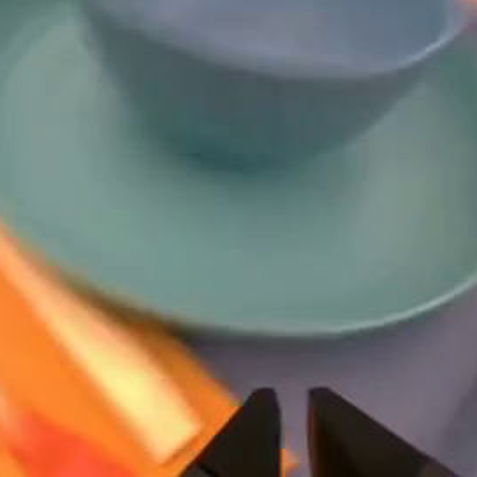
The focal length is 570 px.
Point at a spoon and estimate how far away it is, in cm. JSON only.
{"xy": [148, 400], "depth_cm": 18.5}
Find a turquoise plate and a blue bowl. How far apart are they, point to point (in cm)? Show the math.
Turquoise plate: at (328, 247), depth ~ 23.9 cm
Blue bowl: at (261, 69), depth ~ 17.9 cm
Difference in the image plane ~ 5.9 cm
Depth difference = 23.9 - 17.9 = 6.0 cm
Distance = sqrt(difference in the image plane**2 + depth difference**2) = sqrt(5.9**2 + 6.0**2) = 8.4 cm
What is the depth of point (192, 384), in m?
0.194
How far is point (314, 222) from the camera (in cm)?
24.6
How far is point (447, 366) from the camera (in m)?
0.223
